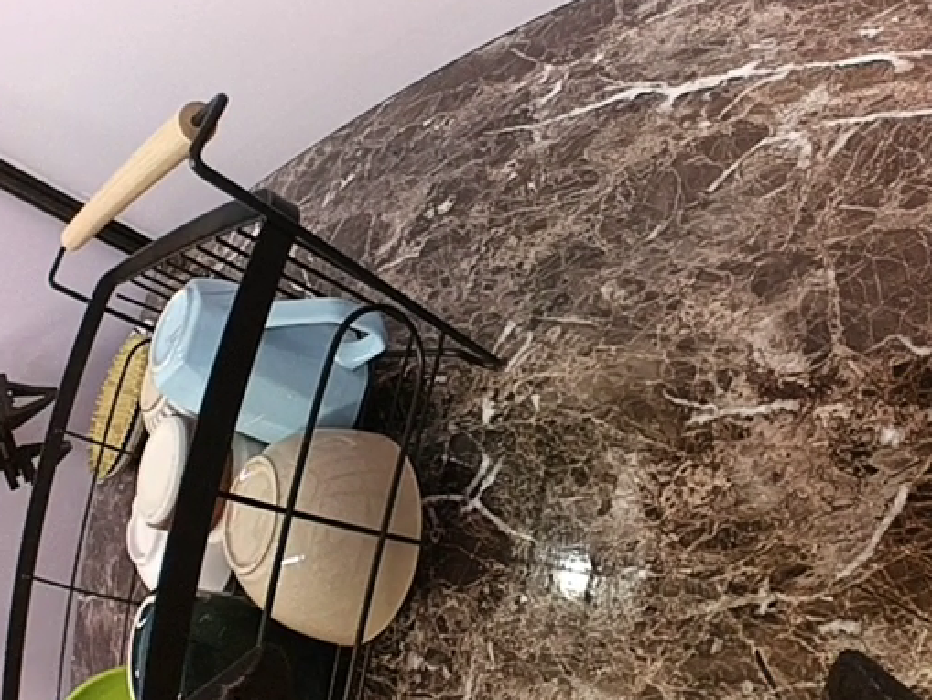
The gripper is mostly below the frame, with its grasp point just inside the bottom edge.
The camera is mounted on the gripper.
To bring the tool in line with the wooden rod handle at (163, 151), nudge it left.
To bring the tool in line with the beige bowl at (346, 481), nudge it left.
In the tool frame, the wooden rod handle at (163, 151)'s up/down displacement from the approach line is 80 millimetres up.
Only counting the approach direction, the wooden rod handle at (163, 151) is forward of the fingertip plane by 166 millimetres.
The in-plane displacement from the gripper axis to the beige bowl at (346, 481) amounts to 96 millimetres left and 73 millimetres down.
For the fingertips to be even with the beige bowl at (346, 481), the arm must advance 164 millimetres.
